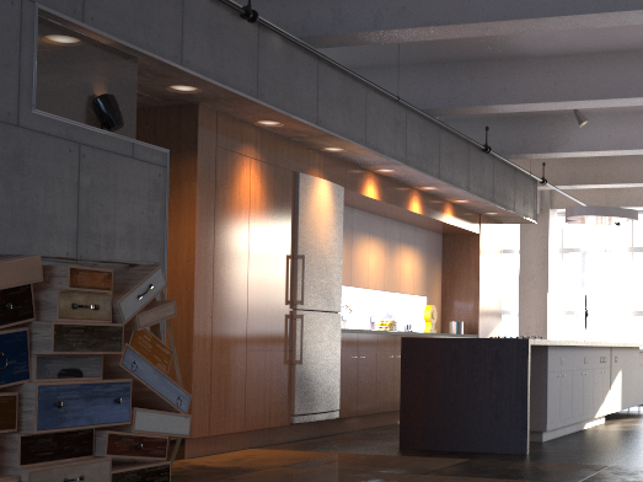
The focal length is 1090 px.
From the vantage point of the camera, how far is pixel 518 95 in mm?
11523

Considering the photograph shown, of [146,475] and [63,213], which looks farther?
[63,213]

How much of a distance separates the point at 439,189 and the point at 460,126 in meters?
2.38

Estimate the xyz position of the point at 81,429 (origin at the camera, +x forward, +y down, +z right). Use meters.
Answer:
(5.43, 0.92, -1.14)

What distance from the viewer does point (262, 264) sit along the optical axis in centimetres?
946

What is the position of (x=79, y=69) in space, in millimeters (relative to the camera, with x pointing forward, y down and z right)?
(6792, -1002, -1406)

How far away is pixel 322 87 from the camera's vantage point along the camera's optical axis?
31.1ft

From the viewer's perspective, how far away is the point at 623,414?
13987 mm

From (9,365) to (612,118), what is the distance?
10524mm

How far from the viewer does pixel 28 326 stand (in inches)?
204

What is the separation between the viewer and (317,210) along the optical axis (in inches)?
405

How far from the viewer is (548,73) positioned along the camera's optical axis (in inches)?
448

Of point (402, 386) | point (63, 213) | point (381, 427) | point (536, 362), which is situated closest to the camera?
point (63, 213)

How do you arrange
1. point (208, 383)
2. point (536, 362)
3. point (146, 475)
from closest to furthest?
point (146, 475)
point (208, 383)
point (536, 362)

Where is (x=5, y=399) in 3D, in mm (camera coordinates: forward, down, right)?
(5002, 700, -1372)

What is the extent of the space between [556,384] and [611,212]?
4733mm

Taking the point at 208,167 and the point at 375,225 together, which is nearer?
the point at 208,167

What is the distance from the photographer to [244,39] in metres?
8.31

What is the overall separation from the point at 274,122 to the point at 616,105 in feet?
13.4

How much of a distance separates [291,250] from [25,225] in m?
4.00

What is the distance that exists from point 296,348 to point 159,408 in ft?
12.6

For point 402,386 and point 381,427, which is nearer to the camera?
point 402,386

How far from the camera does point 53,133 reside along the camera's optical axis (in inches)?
252
